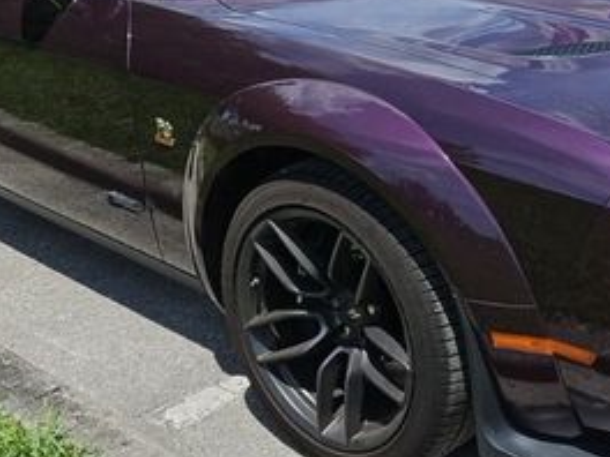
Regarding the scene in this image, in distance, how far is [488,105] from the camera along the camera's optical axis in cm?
219

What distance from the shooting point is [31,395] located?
3.16 meters

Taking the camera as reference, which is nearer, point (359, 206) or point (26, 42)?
point (359, 206)

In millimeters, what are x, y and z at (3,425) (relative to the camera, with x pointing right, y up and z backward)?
(-785, -514, -2914)

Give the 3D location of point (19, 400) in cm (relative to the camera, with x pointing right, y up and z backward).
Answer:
(-80, -48, -314)

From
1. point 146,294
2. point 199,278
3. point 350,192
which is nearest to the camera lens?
point 350,192

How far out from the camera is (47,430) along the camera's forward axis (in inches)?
114

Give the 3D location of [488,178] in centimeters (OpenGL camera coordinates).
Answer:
(37, 10, -214)

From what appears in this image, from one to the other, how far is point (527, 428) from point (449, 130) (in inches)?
25.6

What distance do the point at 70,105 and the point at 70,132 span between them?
90mm

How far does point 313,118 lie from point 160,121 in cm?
64

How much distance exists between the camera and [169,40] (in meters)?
2.88

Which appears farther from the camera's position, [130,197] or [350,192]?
[130,197]

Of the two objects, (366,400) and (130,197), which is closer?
(366,400)

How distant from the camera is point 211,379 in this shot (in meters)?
3.24

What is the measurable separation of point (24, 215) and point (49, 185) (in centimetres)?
117

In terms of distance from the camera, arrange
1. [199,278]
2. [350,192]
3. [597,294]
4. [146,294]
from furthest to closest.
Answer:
[146,294] → [199,278] → [350,192] → [597,294]

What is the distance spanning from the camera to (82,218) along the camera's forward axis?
3457 millimetres

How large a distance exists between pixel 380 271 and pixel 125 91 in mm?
1038

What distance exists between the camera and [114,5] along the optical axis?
3068 millimetres

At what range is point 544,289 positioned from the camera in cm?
211

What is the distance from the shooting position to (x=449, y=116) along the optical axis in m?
2.23

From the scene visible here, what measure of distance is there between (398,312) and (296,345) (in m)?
0.41
